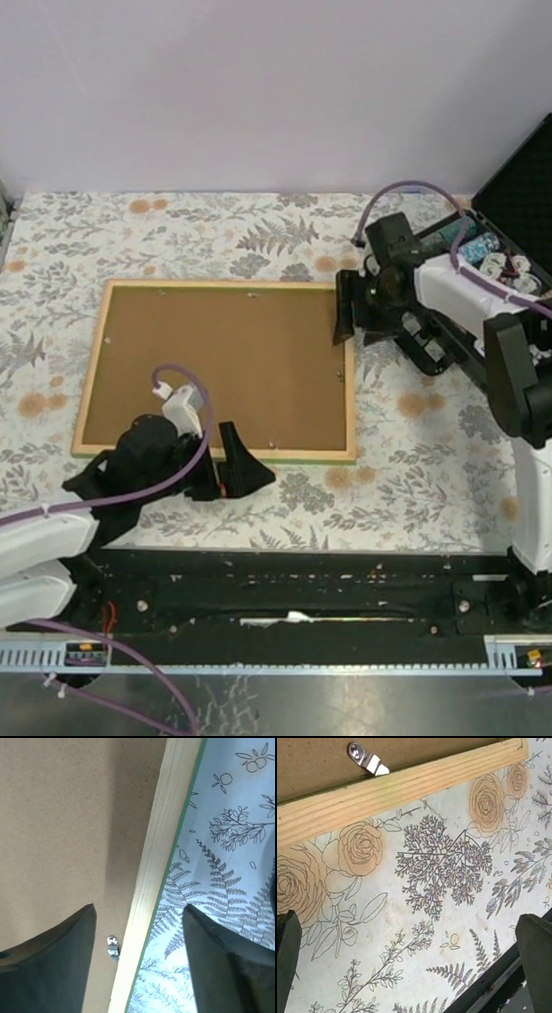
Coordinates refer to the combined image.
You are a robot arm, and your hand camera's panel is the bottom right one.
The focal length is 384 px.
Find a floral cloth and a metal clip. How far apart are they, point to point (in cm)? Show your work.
Floral cloth: at (434, 857), depth ≈ 22.0 cm
Metal clip: at (366, 759), depth ≈ 17.5 cm
Difference across the image ≈ 5.5 cm
Depth difference = 22.0 - 17.5 = 4.5 cm
Total distance = sqrt(difference across the image^2 + depth difference^2) = sqrt(5.5^2 + 4.5^2) = 7.1 cm
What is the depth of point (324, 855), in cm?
17.0
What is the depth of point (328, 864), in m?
0.171
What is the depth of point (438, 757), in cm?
20.5
